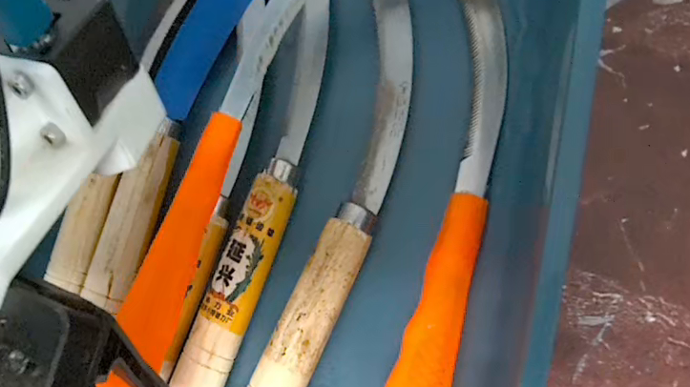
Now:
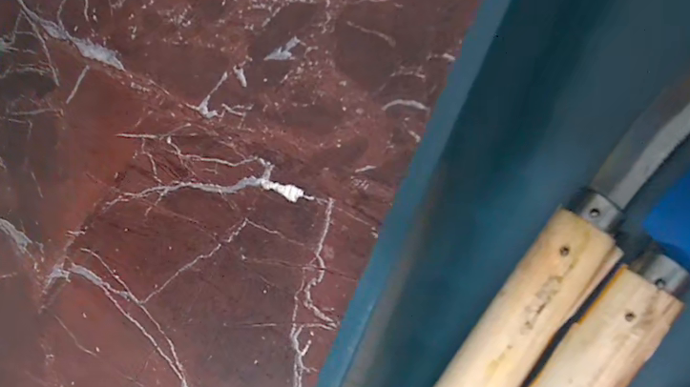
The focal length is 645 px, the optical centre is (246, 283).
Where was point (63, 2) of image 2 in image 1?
out of view
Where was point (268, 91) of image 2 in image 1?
out of view
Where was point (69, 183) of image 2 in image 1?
out of view
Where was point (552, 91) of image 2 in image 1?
hidden
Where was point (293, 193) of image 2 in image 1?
out of view
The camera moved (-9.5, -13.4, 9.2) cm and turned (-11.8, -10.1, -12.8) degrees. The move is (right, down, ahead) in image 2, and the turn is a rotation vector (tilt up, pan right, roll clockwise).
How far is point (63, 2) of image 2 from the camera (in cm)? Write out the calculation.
Match in image 1: out of view, so can't triangulate
Depth ≈ 34.0 cm
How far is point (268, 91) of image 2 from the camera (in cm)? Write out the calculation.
Match in image 1: out of view, so can't triangulate
Depth ≈ 28.5 cm
